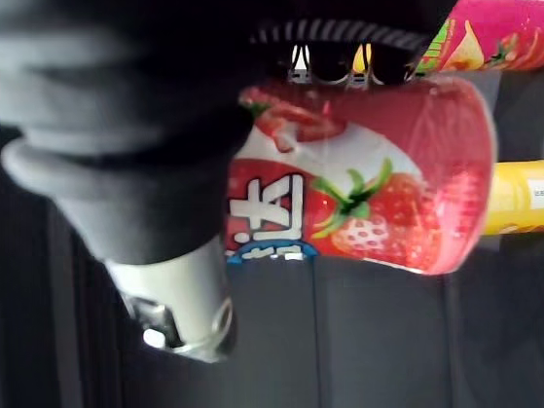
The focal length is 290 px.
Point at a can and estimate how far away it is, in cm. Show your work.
Position in the image: (532, 193)
Edge pixels: (526, 162), (531, 231)
Apparent size = sqrt((531 - 526)^2 + (231 - 162)^2) = 69 px
Actual size: about 6.7 cm
Distance = focal length * actual size / apparent size = 290 * 6.7 / 69 = 28.2 cm
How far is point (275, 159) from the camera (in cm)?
8.3
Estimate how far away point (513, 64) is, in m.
0.302
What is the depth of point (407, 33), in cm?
7.1
